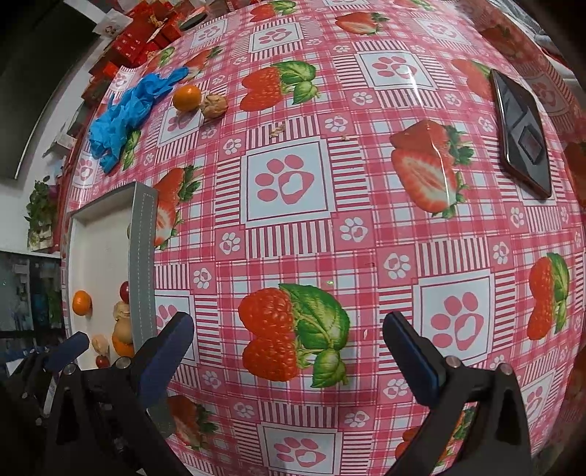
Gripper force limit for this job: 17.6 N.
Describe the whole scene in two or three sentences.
A table is covered with a red and white checked cloth printed with strawberries and paw prints. A pale tray with gray sides holding several small round items is on the left, with a crumpled blue item, an orange fruit and a brown walnut-like object near the top left. A dark phone-like object lies at the right, and black gripper fingers show along the bottom.

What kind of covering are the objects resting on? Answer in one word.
Tablecloth

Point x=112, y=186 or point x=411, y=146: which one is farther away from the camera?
Point x=112, y=186.

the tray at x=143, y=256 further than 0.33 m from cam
No.

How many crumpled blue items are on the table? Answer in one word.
One

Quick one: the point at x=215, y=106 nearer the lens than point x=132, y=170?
Yes.

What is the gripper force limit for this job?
17.6 N

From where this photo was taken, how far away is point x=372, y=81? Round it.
Approximately 0.16 m.

